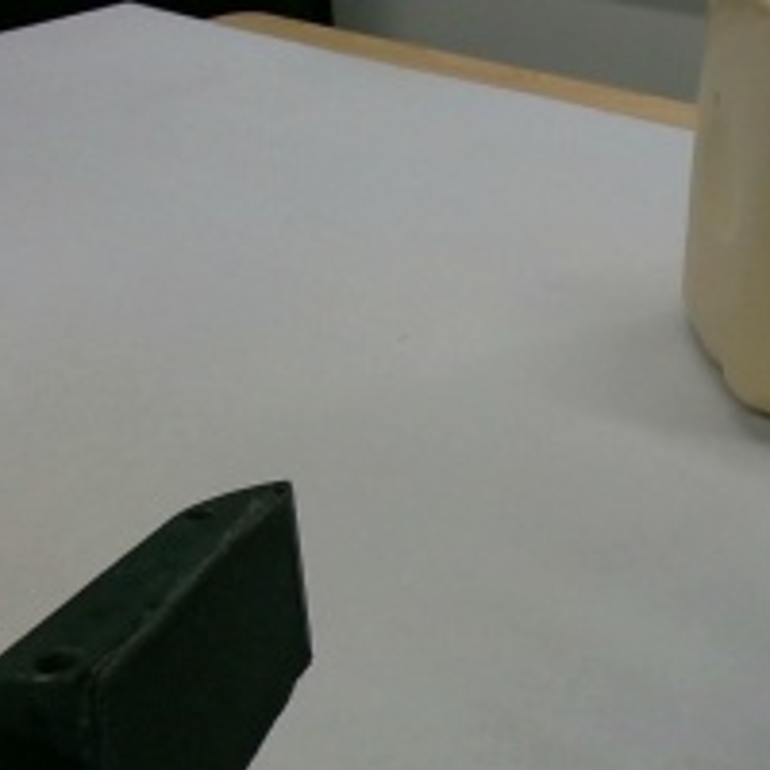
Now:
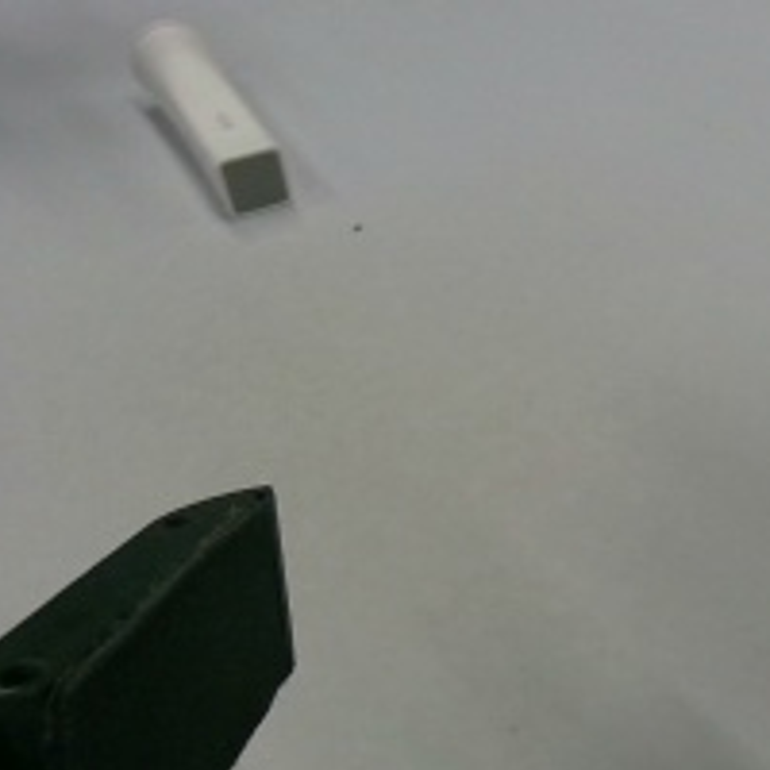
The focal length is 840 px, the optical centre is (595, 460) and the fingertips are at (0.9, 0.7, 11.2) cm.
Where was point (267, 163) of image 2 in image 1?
out of view
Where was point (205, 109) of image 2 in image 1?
out of view
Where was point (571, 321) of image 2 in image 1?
[180, 399]
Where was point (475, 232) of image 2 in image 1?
[99, 339]
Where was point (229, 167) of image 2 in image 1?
out of view
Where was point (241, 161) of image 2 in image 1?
out of view
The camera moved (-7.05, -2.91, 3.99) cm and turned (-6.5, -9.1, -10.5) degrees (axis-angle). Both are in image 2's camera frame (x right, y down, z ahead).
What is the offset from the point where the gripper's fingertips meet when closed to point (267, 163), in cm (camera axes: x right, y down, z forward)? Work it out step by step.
In image 1: out of view, so can't triangulate
Depth ≈ 24.5 cm
Right of the camera = (x - centre x) * depth / focal length = (267 - 595) * 24.5 / 840 = -9.6 cm
Down from the camera = (y - centre y) * depth / focal length = (163 - 460) * 24.5 / 840 = -8.7 cm
Offset = (right, down, depth) - fingertips = (-9.6, -8.7, 24.5) - (0.9, 0.7, 11.2) = (-10.5, -9.4, 13.3) cm
Between the fingers? no
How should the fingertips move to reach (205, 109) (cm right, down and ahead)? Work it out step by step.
In image 1: out of view, so can't triangulate
Depth ≈ 25.3 cm
Right of the camera = (x - centre x) * depth / focal length = (205 - 595) * 25.3 / 840 = -11.7 cm
Down from the camera = (y - centre y) * depth / focal length = (109 - 460) * 25.3 / 840 = -10.6 cm
Offset = (right, down, depth) - fingertips = (-11.7, -10.6, 25.3) - (0.9, 0.7, 11.2) = (-12.6, -11.3, 14.1) cm
Between the fingers? no
